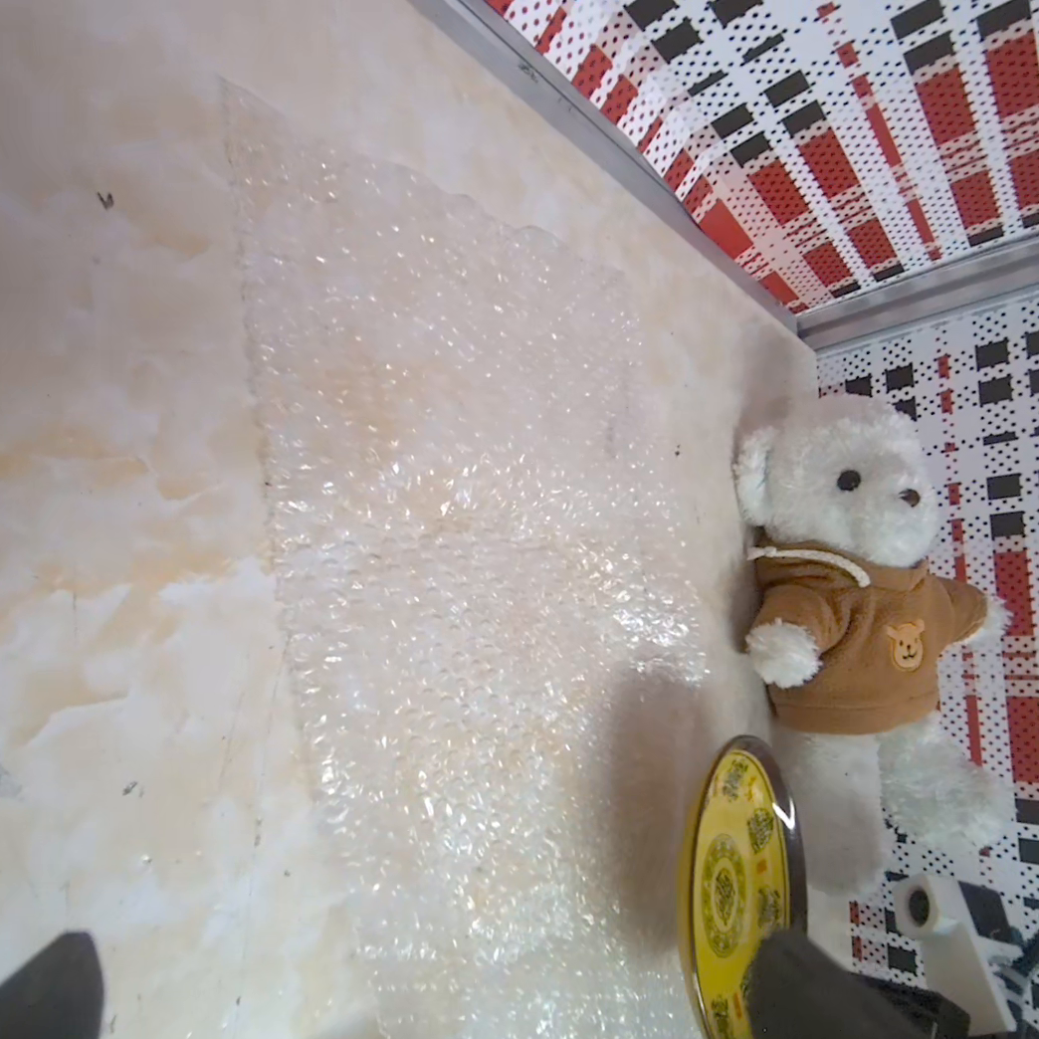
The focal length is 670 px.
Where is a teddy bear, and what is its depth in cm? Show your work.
Location: (855, 624)
Opposite edges: (815, 400), (934, 844)
Span in pixels = sqrt((934 - 815)^2 + (844 - 400)^2) = 460 px
Actual span: about 30.9 cm
Distance from the camera = focal length * actual span / span in pixels = 670 * 30.9 / 460 = 45.0 cm
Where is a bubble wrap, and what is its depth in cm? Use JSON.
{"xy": [470, 500], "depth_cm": 28.7}
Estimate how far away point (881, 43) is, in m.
0.385
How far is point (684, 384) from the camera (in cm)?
44.1
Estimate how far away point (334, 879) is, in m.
0.224
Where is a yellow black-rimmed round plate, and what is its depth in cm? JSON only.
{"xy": [742, 864], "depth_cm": 34.7}
